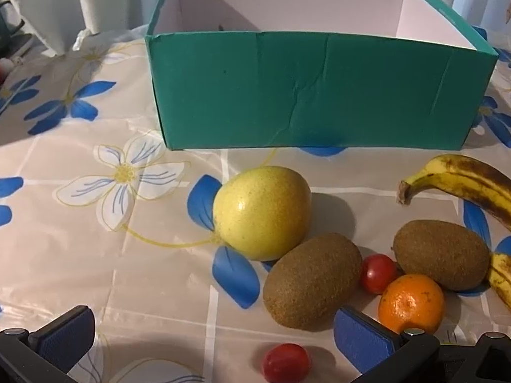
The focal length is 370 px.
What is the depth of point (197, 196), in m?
0.29
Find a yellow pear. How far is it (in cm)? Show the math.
Position in the image: (260, 209)
Edge pixels: (213, 213), (310, 213)
Size in the image = 310 - 213 = 97 px
Actual size: about 6.0 cm
Depth = focal length * actual size / size in the image = 370 * 6.0 / 97 = 22.9 cm
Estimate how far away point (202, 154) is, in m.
0.31
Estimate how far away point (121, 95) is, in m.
0.38
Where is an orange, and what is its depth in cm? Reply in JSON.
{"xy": [412, 302], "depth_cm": 18.6}
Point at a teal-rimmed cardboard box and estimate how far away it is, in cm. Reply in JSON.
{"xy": [262, 54], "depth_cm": 24.1}
